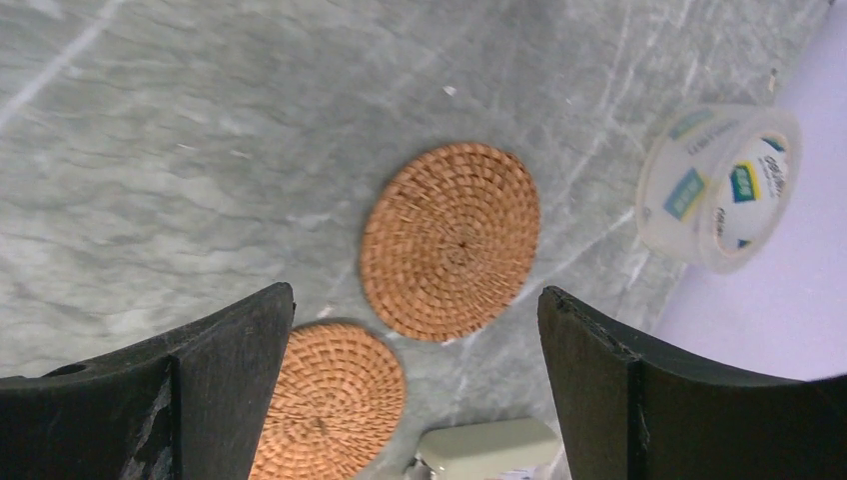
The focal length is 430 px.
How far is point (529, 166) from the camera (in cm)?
23.6
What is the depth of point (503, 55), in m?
0.205
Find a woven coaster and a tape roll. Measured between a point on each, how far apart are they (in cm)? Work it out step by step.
Woven coaster: at (450, 230), depth ≈ 21.6 cm
Tape roll: at (718, 174), depth ≈ 24.9 cm
Gap across the image ≈ 16.0 cm
Depth gap = 24.9 − 21.6 = 3.3 cm
Total distance = √(gap across the image² + depth gap²) = √(16.0² + 3.3²) = 16.3 cm
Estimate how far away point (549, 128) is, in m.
0.234
